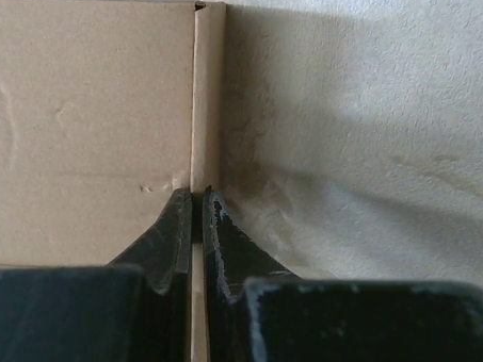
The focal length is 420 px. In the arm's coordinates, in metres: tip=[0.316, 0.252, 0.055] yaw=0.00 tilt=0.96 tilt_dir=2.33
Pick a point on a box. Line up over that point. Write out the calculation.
Box: at (55, 118)
Going straight down, the gripper lands at: (270, 171)
Error right in the picture: about -0.038 m
Error up in the picture: about 0.028 m
Picture right, in the arm's axes = (cos(yaw), sin(yaw)) = (cos(0.00), sin(0.00)) = (1.000, 0.000)
Picture up, in the arm's axes = (-sin(yaw), cos(yaw)) = (0.000, 1.000)
Move = error right * picture right + error up * picture up = -0.038 * (1.000, 0.000) + 0.028 * (0.000, 1.000) = (-0.038, 0.028) m
Target = tip + move = (0.316, 0.252) + (-0.038, 0.028) = (0.278, 0.280) m
Distance to move = sqrt((-0.038)^2 + 0.028^2) = 0.047 m
Lined up before the move (within 0.02 m)? 0.047 >= 0.02, so no
